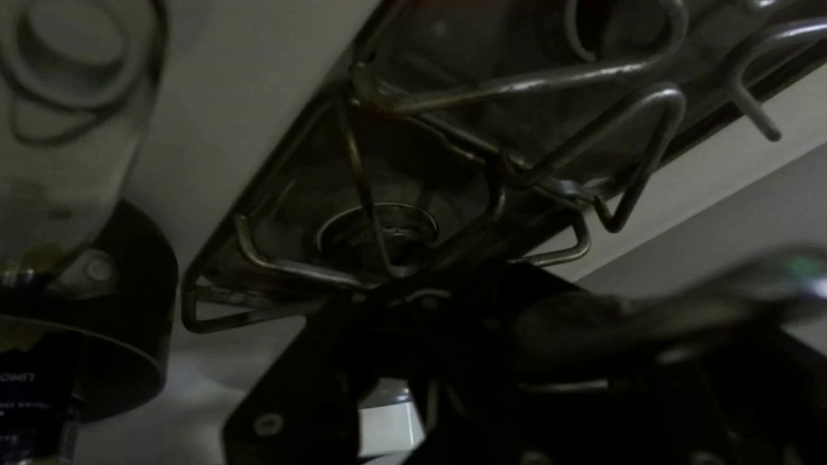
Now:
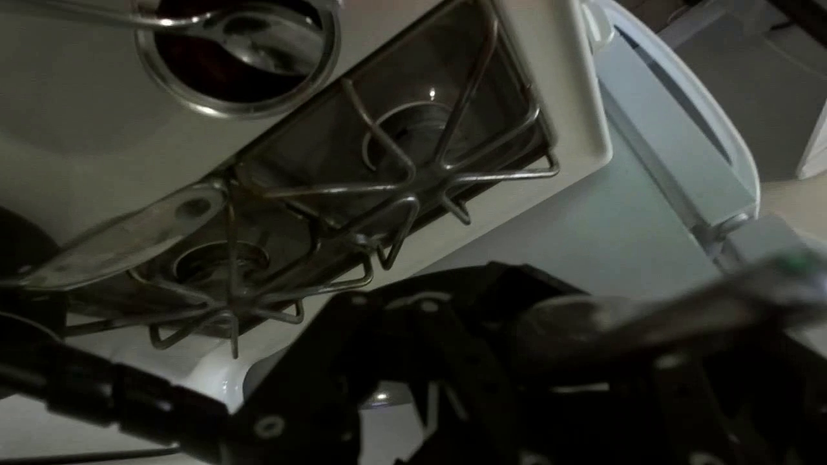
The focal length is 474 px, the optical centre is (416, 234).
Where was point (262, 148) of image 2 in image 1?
[389, 28]
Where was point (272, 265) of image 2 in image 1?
[442, 235]
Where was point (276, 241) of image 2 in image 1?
[441, 199]
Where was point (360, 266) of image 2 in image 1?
[569, 230]
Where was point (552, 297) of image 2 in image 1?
on the gripper
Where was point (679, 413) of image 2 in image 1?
on the gripper
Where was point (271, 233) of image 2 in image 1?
[432, 187]
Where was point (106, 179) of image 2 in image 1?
[178, 116]
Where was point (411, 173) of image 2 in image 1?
[677, 27]
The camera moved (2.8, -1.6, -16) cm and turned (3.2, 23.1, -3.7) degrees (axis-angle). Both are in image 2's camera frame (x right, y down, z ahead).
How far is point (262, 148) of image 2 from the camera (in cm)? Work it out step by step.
Same point in image 1: (389, 28)
Lens distortion: small
With the camera's turn undone = (389, 28) rotated by (-3.2, -23.1, 3.7) degrees = (199, 31)
Parallax in y = 31 - 148 = -117 px
Pixels from centre = 31 - 234 = -203 px
Depth = (focal length * move down - pixels from centre * move ahead) / parallax = (474 * (-1.6) - (-203) * (-16)) / (-117) = (-758.4 - 3248) / (-117) = -4006.4 / (-117) = 34.2 cm
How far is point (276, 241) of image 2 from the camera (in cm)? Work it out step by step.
Same point in image 1: (441, 199)
Lens distortion: small
With the camera's turn undone = (441, 199) rotated by (-3.2, -23.1, 3.7) degrees = (245, 220)
Parallax in x = 245 - 276 = -31 px
Pixels from centre = 245 - 416 = -171 px
Depth = (focal length * move right - pixels from centre * move ahead) / parallax = (474 * 2.8 - (-171) * (-16)) / (-31) = (1327.2 - 2736) / (-31) = -1408.8 / (-31) = 45.4 cm
